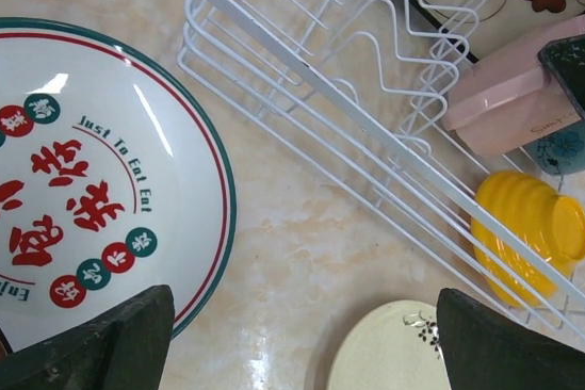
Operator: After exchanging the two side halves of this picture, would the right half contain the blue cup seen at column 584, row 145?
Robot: No
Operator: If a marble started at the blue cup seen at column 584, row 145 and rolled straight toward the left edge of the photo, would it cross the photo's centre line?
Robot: Yes
